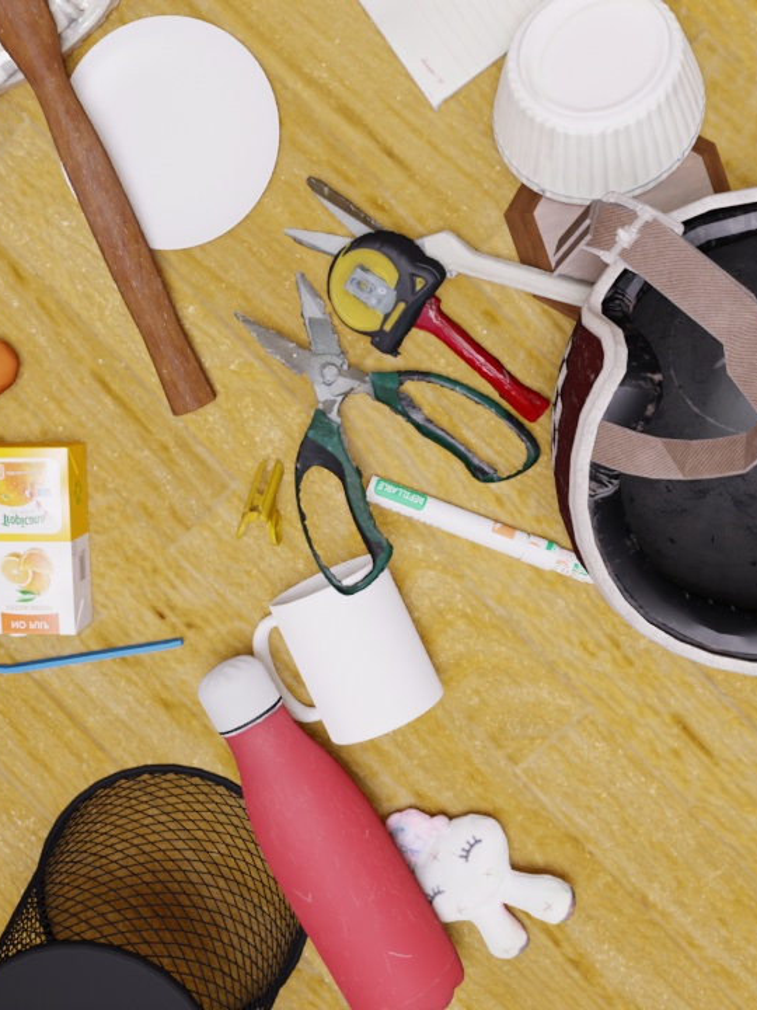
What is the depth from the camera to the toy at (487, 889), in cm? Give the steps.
Edges: (387, 817), (527, 942)
Real size parallel to the image plane ≈ 11.6 cm
Size in pixels = √((527 - 387)² + (942 - 817)²) = 188 px
Focal length ≈ 1290 px
Distance from the camera = focal length × real size / size in pixels = 1290 × 11.6 / 188 = 79.6 cm
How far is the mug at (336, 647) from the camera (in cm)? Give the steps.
Edges: (309, 577), (381, 736)
Real size parallel to the image plane ≈ 10.5 cm
Size in pixels = √((381 - 309)² + (736 - 577)²) = 175 px
Distance from the camera = focal length × real size / size in pixels = 1290 × 10.5 / 175 = 77.4 cm
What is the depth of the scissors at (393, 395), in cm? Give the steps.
Edges: (237, 318), (538, 456)
Real size parallel to the image plane ≈ 19.5 cm
Size in pixels = √((538 - 237)² + (456 - 318)²) = 331 px
Distance from the camera = focal length × real size / size in pixels = 1290 × 19.5 / 331 = 76.0 cm
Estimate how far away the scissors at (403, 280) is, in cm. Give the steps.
Edges: (288, 229), (540, 418)
Real size parallel to the image plane ≈ 18.4 cm
Size in pixels = √((540 - 288)² + (418 - 229)²) = 315 px
Distance from the camera = focal length × real size / size in pixels = 1290 × 18.4 / 315 = 75.4 cm
